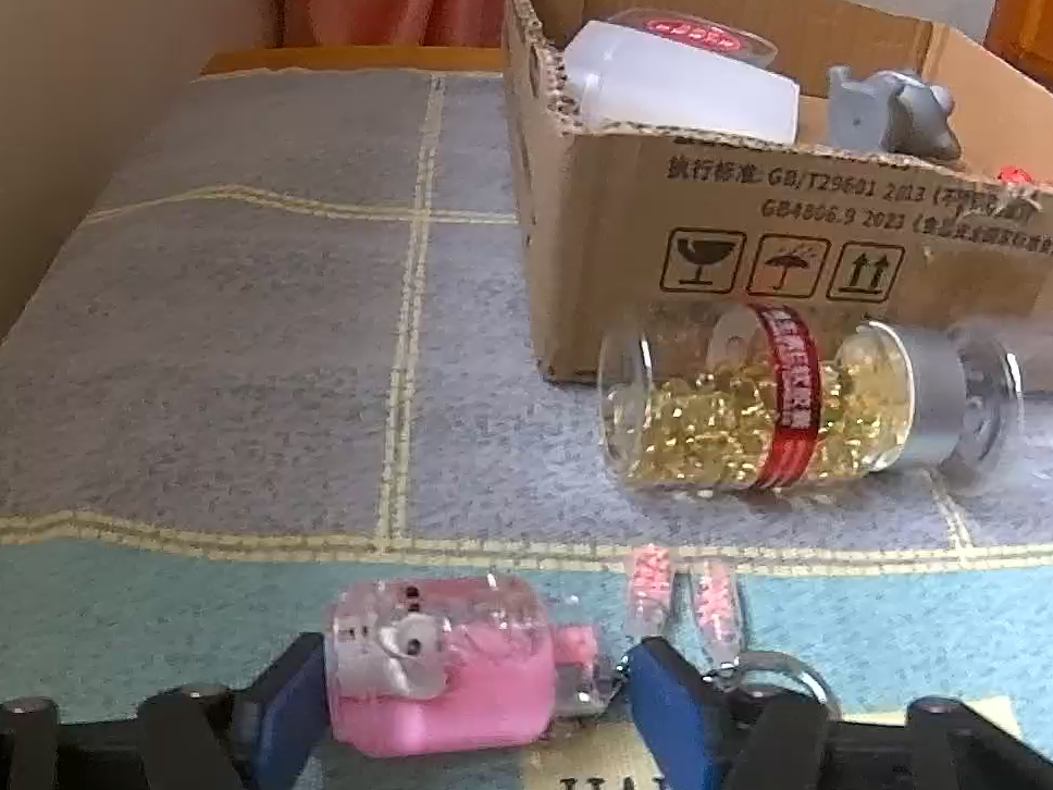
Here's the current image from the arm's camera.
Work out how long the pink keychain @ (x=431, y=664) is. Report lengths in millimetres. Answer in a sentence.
Judging from the image, the pink keychain @ (x=431, y=664) is about 45 millimetres long.
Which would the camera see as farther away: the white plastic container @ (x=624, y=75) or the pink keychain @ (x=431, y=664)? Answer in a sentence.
Comparing the white plastic container @ (x=624, y=75) with the pink keychain @ (x=431, y=664), the object at greater depth is the white plastic container.
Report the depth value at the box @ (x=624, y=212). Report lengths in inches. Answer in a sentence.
In this image, the depth of the box @ (x=624, y=212) is roughly 7.1 inches.
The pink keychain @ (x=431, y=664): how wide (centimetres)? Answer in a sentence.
The pink keychain @ (x=431, y=664) is roughly 2.9 centimetres across.
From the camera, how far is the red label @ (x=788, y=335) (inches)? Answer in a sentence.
In this image, the depth of the red label @ (x=788, y=335) is roughly 6.9 inches.
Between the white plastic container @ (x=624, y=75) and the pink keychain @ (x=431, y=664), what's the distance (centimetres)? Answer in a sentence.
The direct distance between the white plastic container @ (x=624, y=75) and the pink keychain @ (x=431, y=664) works out to 20.6 centimetres.
